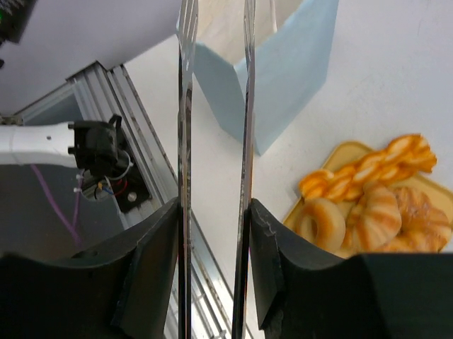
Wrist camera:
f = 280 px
Vertical direction in the photo, the pastry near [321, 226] to the yellow tray near [350, 151]: up.
Looking at the pastry, you'd find the gripper off to the left in this shot.
Increasing the gripper's distance from the yellow tray near [350, 151] requires a lateral move to the left.
